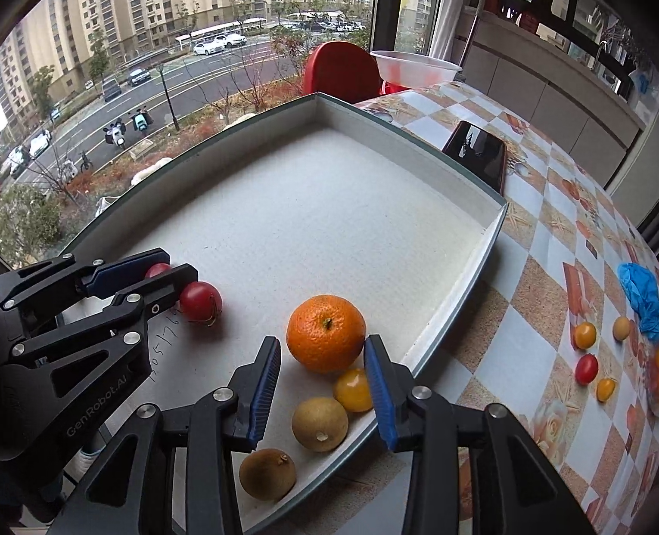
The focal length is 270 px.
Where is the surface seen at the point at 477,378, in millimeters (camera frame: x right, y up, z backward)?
(92, -67, -135)

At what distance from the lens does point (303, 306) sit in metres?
0.123

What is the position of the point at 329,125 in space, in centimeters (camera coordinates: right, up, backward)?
(0.1, 14.6, -24.5)

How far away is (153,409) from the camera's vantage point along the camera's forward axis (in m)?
0.060

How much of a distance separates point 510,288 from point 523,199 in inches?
5.51

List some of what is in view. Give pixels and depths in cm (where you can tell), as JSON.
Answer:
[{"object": "yellow tomato", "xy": [352, 391], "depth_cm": 11.0}, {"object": "blue glove", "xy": [642, 294]}, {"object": "orange", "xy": [325, 333], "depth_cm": 11.1}, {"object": "checkered tablecloth", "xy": [542, 259], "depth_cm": 18.9}, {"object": "phone", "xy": [478, 153], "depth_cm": 25.5}]

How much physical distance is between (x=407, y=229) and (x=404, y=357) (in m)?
0.093

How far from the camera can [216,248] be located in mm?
163

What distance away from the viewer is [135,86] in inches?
44.25

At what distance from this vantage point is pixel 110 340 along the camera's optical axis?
0.230 ft

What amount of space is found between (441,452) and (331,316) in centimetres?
7.5

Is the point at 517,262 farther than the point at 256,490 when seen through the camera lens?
Yes

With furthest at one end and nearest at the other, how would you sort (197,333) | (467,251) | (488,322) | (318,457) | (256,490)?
(467,251) > (488,322) > (197,333) > (318,457) > (256,490)

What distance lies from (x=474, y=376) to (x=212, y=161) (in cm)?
24.4

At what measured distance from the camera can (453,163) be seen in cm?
18.8

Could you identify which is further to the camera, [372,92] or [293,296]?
[372,92]

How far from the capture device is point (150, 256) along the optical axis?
0.443 ft

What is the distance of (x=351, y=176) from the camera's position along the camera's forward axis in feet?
0.690
